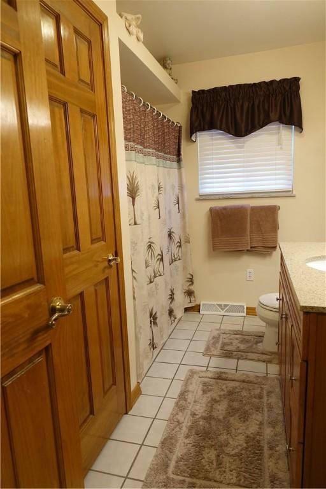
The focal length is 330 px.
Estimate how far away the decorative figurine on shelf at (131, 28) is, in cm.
189.0
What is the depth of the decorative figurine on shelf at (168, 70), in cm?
290.8
